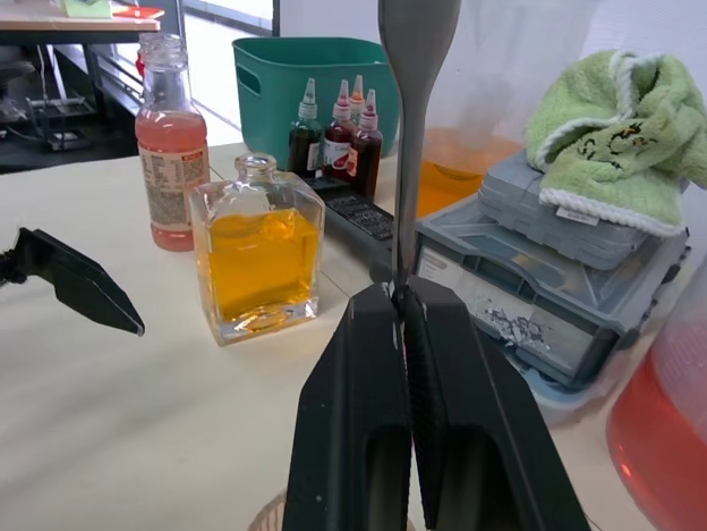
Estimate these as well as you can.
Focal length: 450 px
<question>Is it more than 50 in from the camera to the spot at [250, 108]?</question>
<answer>no</answer>
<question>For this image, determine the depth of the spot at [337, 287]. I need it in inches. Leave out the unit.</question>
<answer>16.8</answer>
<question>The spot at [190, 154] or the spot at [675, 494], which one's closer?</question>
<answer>spot at [675, 494]</answer>
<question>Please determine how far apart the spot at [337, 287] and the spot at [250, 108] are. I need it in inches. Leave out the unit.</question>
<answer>12.9</answer>
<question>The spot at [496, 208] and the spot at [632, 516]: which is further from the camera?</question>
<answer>spot at [496, 208]</answer>
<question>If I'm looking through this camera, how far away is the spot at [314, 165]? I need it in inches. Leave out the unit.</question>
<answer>21.4</answer>
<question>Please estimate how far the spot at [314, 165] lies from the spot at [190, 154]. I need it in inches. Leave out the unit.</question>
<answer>7.0</answer>
